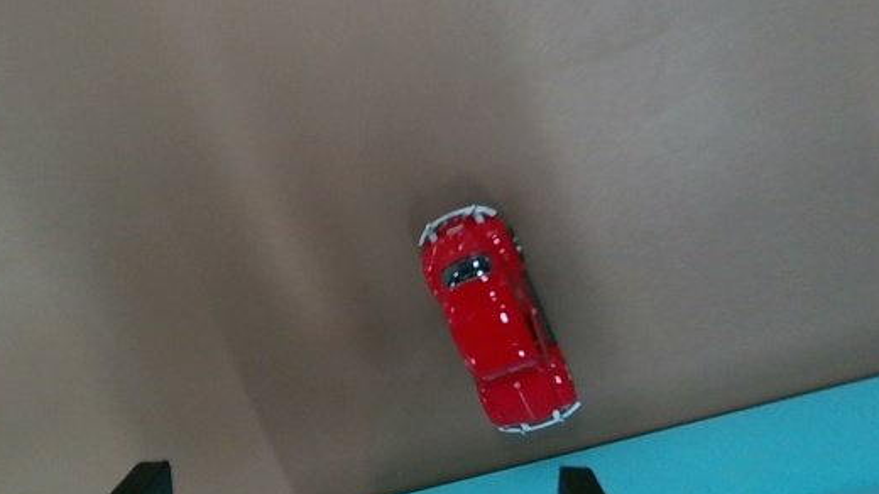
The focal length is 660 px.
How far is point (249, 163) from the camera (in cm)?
33.8
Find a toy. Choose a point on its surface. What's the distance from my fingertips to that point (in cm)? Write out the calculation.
Where the fingertips would meet: at (371, 482), depth ≈ 16.4 cm
Toy: at (472, 254), depth ≈ 29.8 cm
Ahead = object depth - fingertip depth = 29.8 - 16.4 = 13.4 cm
Right of the fingertips ≈ 3.7 cm
Down from the fingertips ≈ -5.5 cm
Distance = √(ahead² + right² + down²) = √(13.4² + 3.7² + (-5.5)²) = 14.9 cm
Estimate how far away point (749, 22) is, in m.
0.283
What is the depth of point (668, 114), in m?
0.297
